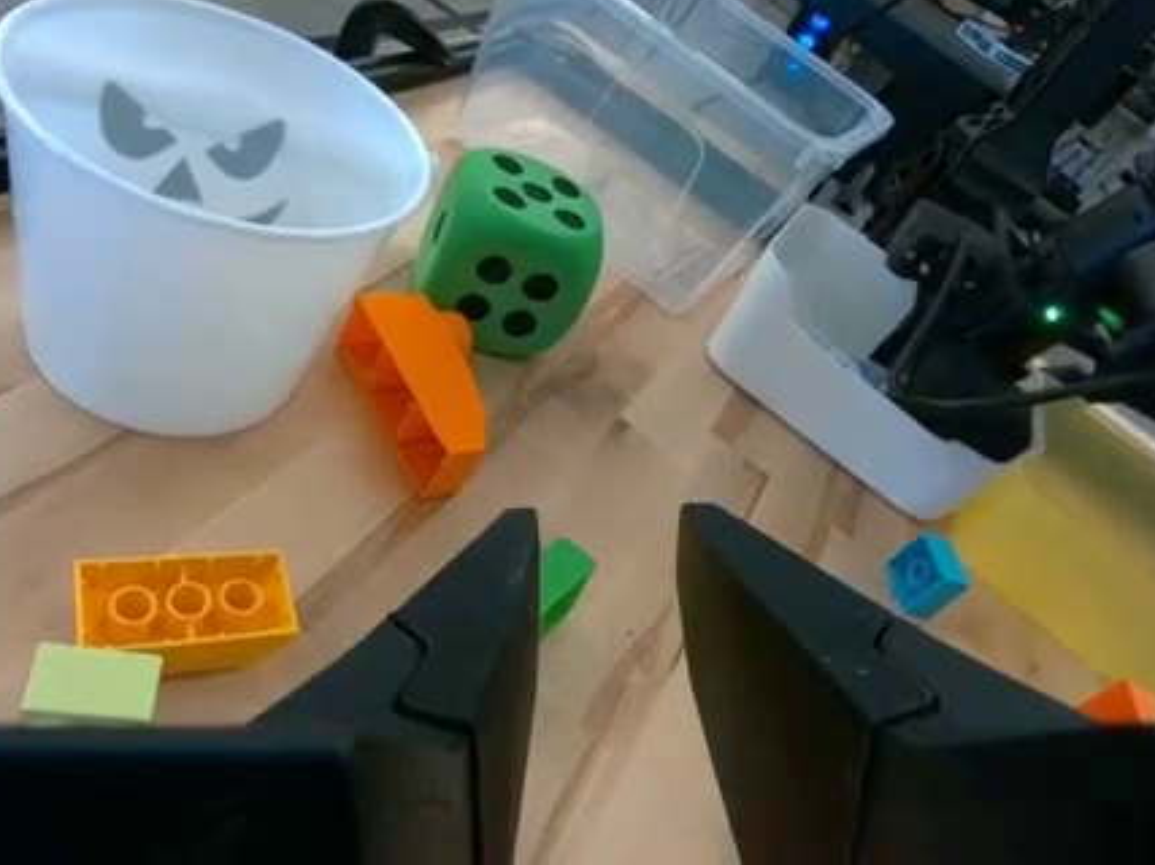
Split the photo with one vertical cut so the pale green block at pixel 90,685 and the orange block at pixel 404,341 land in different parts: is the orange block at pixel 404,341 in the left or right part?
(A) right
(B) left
(A) right
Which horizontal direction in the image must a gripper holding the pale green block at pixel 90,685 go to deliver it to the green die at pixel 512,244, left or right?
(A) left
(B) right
(B) right
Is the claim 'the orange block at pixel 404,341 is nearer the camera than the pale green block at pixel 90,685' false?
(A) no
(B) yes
(B) yes
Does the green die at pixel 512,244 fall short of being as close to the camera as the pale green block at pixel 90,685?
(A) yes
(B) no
(A) yes
